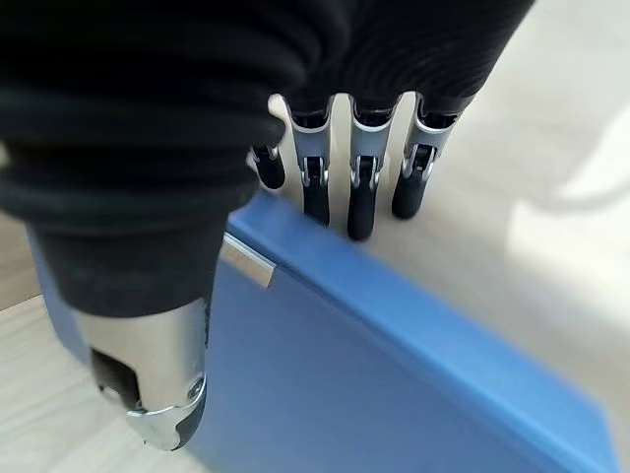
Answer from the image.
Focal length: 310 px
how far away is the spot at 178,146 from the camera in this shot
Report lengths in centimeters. Approximately 4.8 centimeters
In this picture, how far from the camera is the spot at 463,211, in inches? Approximately 6.7 inches
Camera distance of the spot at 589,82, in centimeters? Approximately 12.9 centimeters
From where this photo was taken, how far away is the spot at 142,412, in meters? Approximately 0.079 meters
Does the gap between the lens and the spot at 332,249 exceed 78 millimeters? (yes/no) Yes
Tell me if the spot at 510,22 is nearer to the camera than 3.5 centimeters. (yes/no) No
